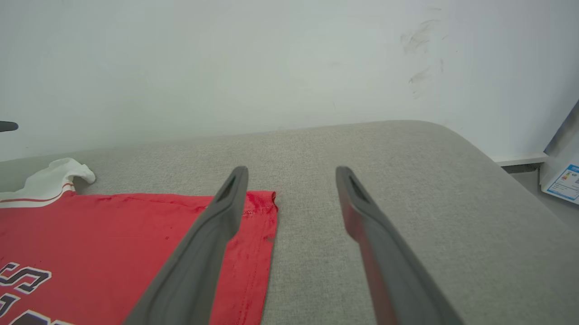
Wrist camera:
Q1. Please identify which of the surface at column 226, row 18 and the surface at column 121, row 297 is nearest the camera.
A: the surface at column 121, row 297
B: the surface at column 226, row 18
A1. A

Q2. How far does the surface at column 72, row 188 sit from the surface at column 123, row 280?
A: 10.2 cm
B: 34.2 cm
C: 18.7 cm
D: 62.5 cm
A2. C

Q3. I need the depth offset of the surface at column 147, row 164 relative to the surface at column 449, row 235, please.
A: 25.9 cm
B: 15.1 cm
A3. B

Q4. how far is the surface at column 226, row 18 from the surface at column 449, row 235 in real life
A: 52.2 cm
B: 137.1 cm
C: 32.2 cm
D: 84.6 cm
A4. A

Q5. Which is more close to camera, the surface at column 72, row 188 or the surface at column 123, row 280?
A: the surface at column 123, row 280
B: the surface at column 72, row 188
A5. A

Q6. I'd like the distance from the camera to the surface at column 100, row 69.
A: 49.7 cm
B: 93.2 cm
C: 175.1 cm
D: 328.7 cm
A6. A

